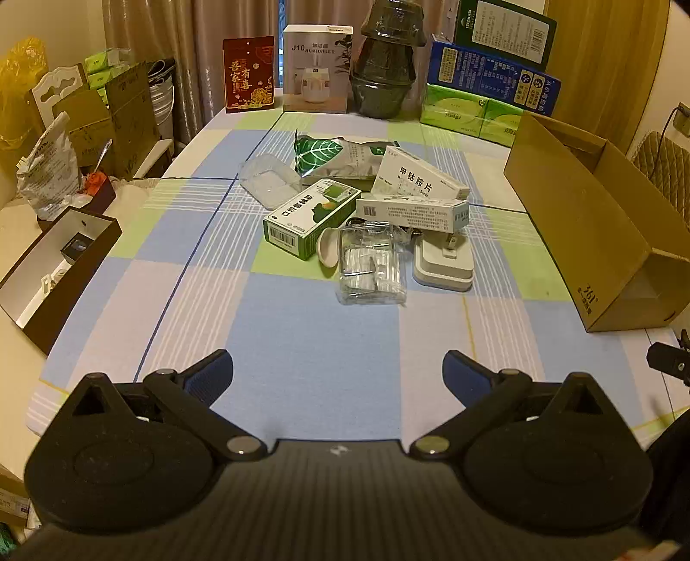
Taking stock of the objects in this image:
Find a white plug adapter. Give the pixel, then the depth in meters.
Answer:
(444, 263), 0.301 meters

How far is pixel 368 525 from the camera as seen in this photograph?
0.040 metres

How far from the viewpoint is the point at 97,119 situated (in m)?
0.768

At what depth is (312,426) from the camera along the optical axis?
0.217m

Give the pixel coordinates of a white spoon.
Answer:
(327, 250)

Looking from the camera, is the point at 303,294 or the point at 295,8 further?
the point at 295,8

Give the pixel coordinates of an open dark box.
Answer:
(56, 268)

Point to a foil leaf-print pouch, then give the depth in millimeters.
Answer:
(340, 157), 392 millimeters

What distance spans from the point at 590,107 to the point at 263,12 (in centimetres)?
140.3

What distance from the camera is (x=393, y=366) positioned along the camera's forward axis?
0.255 metres

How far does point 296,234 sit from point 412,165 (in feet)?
0.538

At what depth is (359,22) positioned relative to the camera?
1167 millimetres

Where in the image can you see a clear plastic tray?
[270, 179]

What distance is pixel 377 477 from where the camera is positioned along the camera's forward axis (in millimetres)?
52

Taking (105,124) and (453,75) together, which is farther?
(105,124)

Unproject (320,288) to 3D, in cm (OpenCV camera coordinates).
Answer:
(-1.8, 1.3, 30.7)

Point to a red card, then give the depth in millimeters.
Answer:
(249, 73), 530 millimeters

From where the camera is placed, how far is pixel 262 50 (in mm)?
498

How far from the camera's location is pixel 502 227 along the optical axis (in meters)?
0.400

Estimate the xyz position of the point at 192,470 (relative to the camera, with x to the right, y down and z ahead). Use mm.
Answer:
(-28, 37, 48)

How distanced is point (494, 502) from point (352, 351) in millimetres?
224

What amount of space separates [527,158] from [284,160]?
378 millimetres

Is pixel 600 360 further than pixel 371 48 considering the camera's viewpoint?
No
